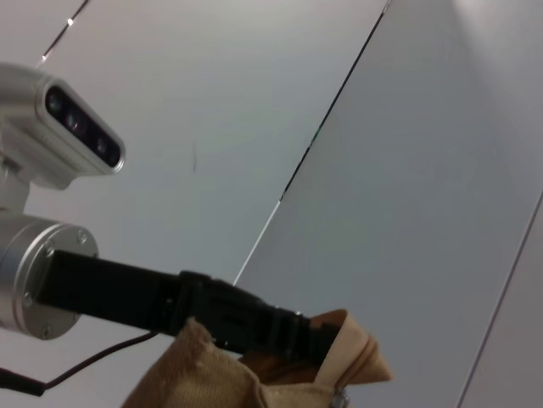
The surface at (422, 230) is at a depth of 25.2 inches.
Between the surface at (445, 277) and the surface at (242, 162), the one lying at greater depth is the surface at (242, 162).
The surface at (265, 280) has a depth from the camera of 30.2 inches.
Relative to the camera, the surface at (93, 70) sits at a depth of 26.6 inches.
The camera's distance to the surface at (358, 204) comes out to 28.7 inches.
The estimated depth of the surface at (103, 84) from the camera is 26.8 inches.
